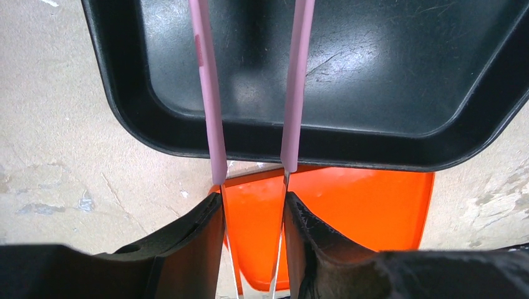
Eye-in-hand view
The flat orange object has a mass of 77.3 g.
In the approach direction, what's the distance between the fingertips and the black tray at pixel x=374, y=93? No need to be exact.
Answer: 7 cm.
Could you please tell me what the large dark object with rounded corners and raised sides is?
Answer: A black tray
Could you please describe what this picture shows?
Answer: A gripper with black fingers is near two long pink pieces with metal ends, above a black tray and a flat orange object on a worn, pale surface.
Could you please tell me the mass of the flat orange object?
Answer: The flat orange object has a mass of 77.3 g.
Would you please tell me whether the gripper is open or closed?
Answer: The gripper is partly open, with a gap between its fingers.
